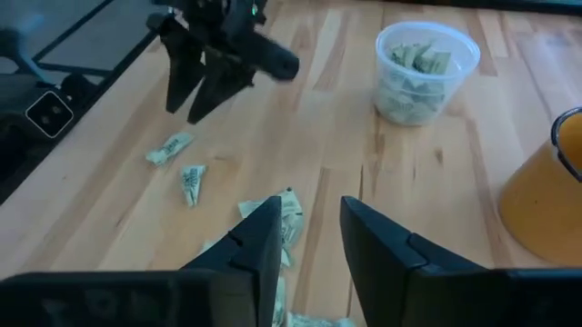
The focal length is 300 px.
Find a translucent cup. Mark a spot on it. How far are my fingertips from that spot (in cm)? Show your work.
Where the fingertips would meet: pixel (317, 212), depth ≈ 10.9 cm
Translucent cup: pixel (409, 107), depth ≈ 31.8 cm
Ahead = object depth − fingertip depth = 31.8 − 10.9 = 20.9 cm
Right of the fingertips ≈ 11.9 cm
Down from the fingertips ≈ -7.7 cm
Distance = √(ahead² + right² + down²) = √(20.9² + 11.9² + (-7.7)²) = 25.3 cm
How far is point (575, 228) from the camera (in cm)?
21.8
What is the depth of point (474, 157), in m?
0.328
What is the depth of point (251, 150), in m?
0.343
